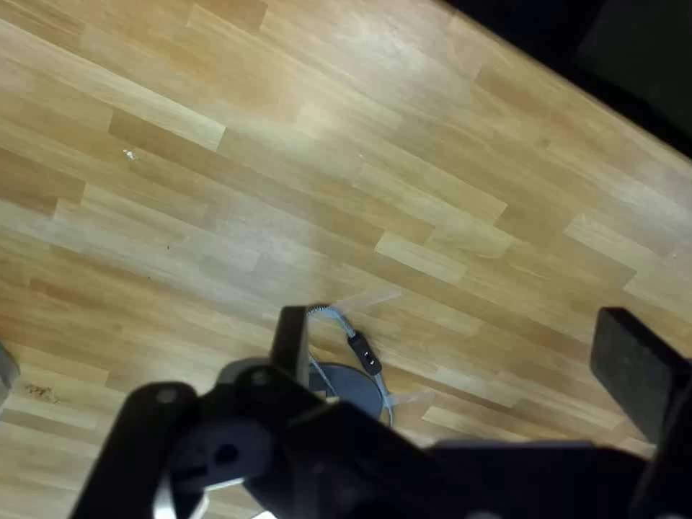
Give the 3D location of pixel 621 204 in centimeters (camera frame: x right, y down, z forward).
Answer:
(28.9, -5.8, 55.0)

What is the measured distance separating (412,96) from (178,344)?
383 mm

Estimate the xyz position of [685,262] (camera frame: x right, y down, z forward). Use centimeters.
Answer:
(38.8, 0.4, 59.8)

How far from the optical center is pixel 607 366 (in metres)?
0.153

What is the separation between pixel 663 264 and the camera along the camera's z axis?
598 millimetres

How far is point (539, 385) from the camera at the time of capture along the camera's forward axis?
2.286 ft

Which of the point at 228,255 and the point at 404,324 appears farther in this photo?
the point at 404,324

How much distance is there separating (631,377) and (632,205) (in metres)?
0.480

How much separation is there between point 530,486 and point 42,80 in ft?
1.645

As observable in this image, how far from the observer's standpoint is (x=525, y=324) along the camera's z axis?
63.6 centimetres

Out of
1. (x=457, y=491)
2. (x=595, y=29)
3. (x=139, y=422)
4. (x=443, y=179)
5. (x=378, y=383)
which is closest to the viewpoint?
(x=457, y=491)

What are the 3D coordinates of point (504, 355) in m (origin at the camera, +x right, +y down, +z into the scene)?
(0.199, 0.121, 0.663)

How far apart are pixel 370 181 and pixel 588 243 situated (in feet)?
0.838

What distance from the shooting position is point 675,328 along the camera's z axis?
2.142 feet

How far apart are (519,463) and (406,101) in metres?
0.427

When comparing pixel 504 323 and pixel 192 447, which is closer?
pixel 192 447

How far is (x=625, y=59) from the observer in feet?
3.331

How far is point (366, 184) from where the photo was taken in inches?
20.56

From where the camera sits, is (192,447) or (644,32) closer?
(192,447)

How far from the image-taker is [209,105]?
0.471 m

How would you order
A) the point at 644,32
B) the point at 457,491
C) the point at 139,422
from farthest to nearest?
the point at 644,32 → the point at 139,422 → the point at 457,491

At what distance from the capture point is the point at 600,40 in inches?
42.78

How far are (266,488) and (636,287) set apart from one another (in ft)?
2.022
